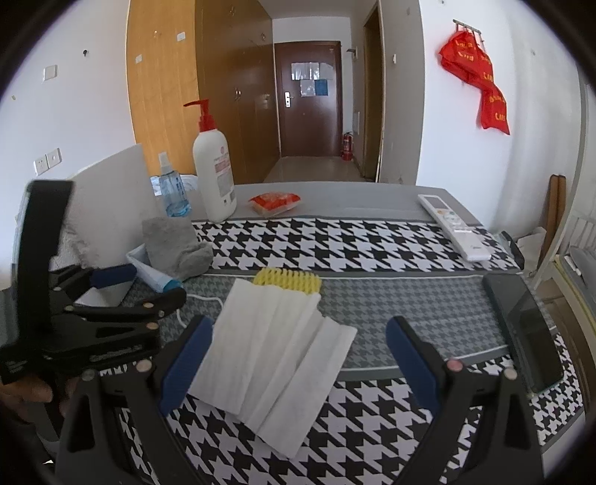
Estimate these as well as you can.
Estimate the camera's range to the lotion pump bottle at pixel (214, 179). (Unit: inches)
about 12.3 in
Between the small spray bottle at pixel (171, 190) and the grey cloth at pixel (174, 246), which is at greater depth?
the small spray bottle
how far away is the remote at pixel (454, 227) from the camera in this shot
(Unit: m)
about 0.277 m
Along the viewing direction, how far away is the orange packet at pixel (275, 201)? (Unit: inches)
about 13.7 in
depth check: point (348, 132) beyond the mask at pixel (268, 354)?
yes
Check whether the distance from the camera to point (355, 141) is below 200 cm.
no
